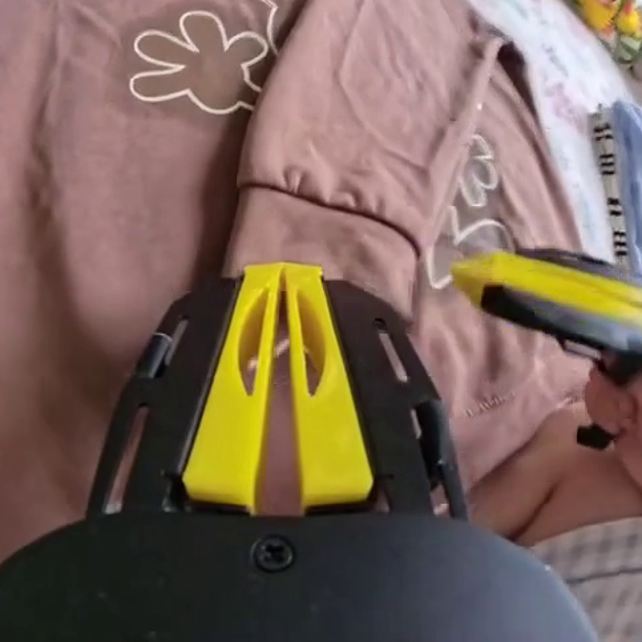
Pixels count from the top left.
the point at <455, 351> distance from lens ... 10.1 inches
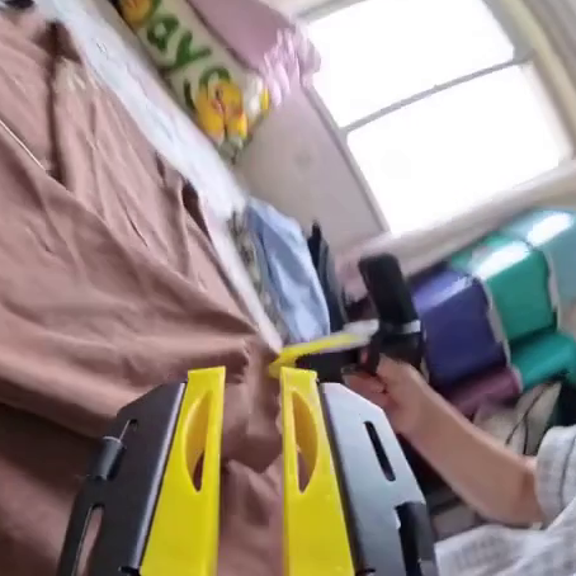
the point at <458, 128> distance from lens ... 78.1 inches
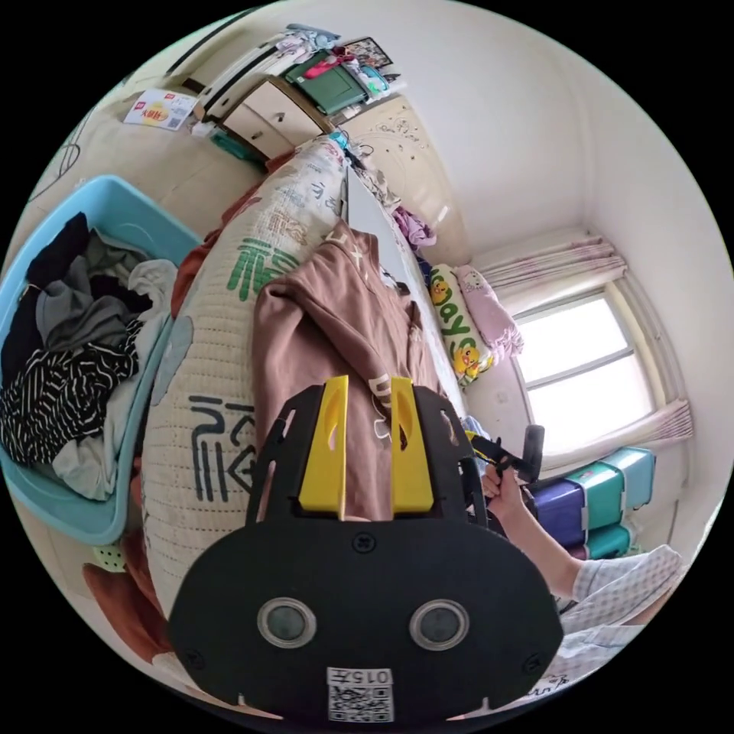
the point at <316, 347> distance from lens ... 9.0 inches
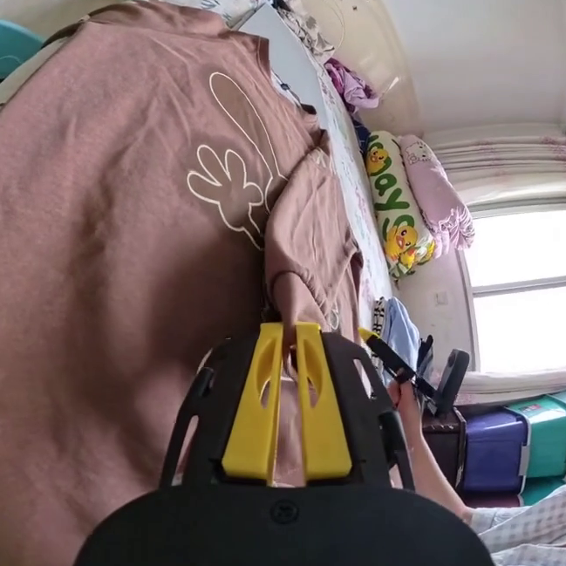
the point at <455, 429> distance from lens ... 33.4 inches
